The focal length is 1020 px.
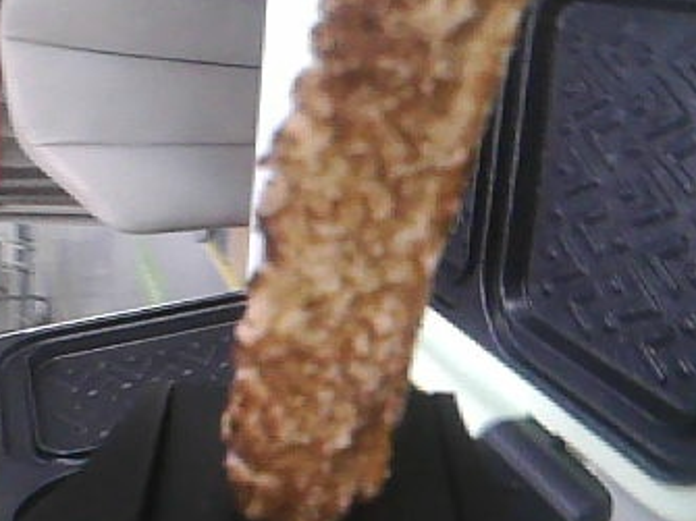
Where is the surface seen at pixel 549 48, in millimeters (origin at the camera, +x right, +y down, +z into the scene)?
(64, -68, 328)

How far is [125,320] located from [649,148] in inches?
9.76

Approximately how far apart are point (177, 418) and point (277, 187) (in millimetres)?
33

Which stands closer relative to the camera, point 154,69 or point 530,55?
point 530,55

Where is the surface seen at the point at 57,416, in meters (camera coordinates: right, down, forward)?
(-0.110, 0.059, 0.385)

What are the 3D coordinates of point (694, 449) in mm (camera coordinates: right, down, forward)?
(88, 48, 267)

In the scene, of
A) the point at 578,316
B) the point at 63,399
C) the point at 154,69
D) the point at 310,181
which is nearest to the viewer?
the point at 310,181

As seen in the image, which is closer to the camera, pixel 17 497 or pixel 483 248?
pixel 17 497

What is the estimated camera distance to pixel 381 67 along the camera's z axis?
0.264 ft

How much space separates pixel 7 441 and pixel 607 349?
0.21 meters

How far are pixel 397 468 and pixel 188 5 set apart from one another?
1418 mm

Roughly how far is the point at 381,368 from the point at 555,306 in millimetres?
248

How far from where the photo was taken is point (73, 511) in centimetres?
8.5

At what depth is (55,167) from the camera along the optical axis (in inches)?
57.94

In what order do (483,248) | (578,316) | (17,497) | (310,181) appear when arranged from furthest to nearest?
(483,248)
(17,497)
(578,316)
(310,181)

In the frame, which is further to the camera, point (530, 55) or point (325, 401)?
point (530, 55)

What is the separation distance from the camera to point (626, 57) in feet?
0.96

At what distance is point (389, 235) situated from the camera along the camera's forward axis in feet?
0.28

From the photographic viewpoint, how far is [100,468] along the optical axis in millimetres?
93

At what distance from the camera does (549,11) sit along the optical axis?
1.068 ft

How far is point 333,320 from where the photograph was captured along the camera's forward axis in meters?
0.09

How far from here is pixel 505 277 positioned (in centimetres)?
35.3
